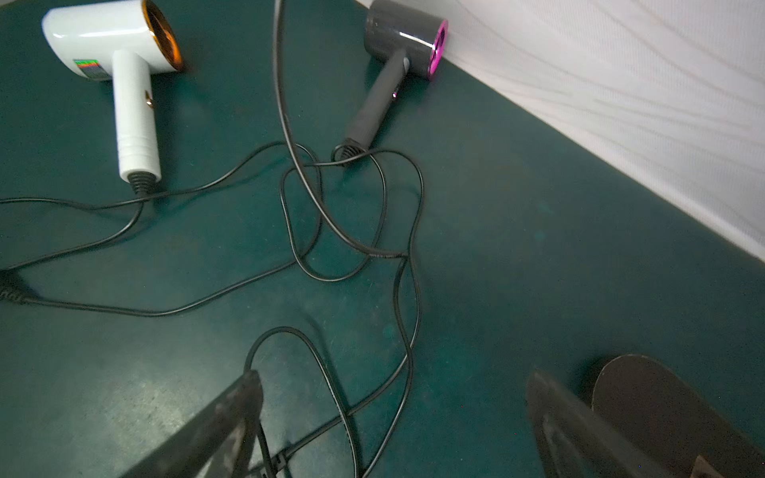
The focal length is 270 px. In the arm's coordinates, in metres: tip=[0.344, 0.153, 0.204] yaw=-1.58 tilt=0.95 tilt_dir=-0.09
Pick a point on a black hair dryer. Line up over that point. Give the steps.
Black hair dryer: pixel (405, 35)
Where the gripper would land: (369, 384)
Gap right in the image ≈ 0.028 m
Gap up in the image ≈ 0.425 m
Image right, in the arm's axes = (cos(yaw), sin(yaw)) = (cos(-1.58), sin(-1.58)) = (-0.009, -1.000)
Image up, in the arm's axes = (-sin(yaw), cos(yaw)) = (1.000, -0.009)
Move = gap right * image right + gap up * image up = 0.028 * (-0.009, -1.000) + 0.425 * (1.000, -0.009) = (0.425, -0.032) m
Goal = tip + move = (0.344, 0.153) + (0.425, -0.032) = (0.769, 0.121) m
Length of the move = sqrt(0.425^2 + (-0.032)^2) = 0.426 m
Lined up before the move (within 0.02 m)? 0.426 >= 0.02, so no
